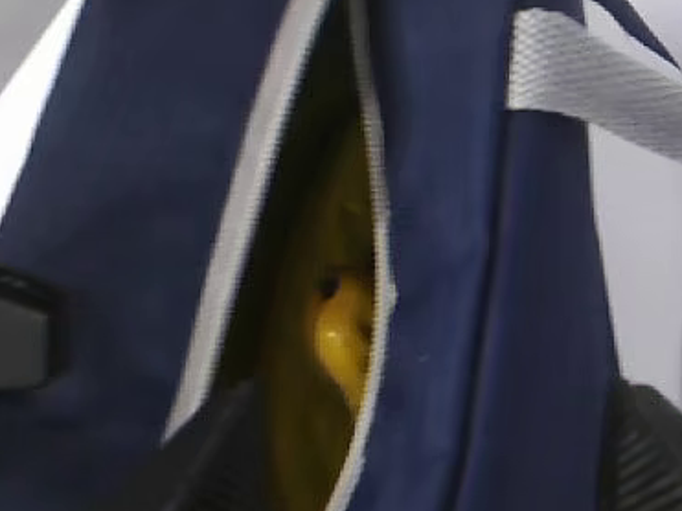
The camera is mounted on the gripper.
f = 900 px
What's the remaining forward stroke to the lunch bag at [477, 179]? (Unit: centimeters)
Approx. 6 cm

The rounded yellow fruit at [329, 329] — depth? (Unit: centimeters)
Approx. 25 cm

left or right of the gripper, the lunch bag at [477, 179]?
Right

Per the end effector's camera, does it need to go up or down to point at the lunch bag at [477, 179]?
Up

